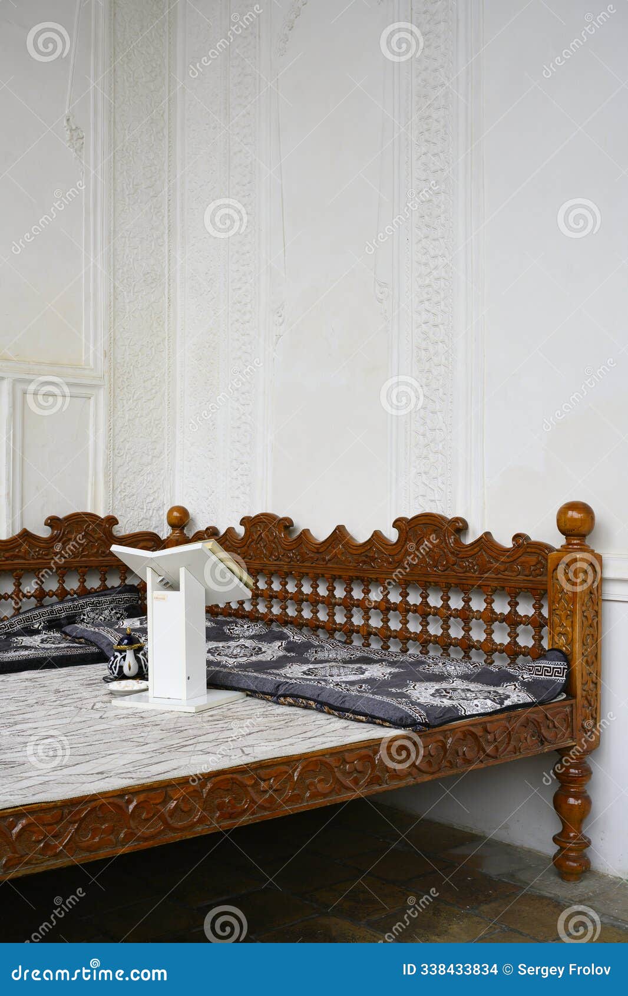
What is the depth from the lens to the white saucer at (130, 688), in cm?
268.6
